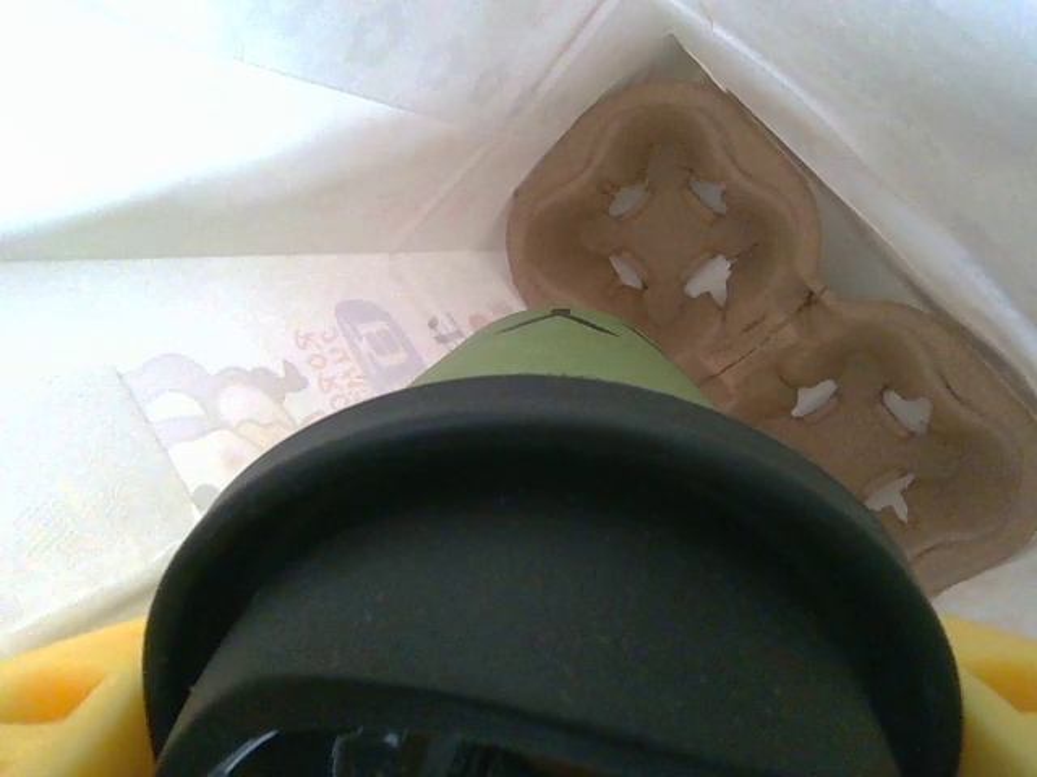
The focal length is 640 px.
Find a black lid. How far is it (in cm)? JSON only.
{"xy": [530, 565], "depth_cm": 5.0}
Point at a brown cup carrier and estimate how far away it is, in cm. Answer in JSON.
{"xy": [668, 219], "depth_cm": 28.5}
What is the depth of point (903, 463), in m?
0.266
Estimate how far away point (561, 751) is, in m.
0.042
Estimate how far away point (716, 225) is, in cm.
27.9
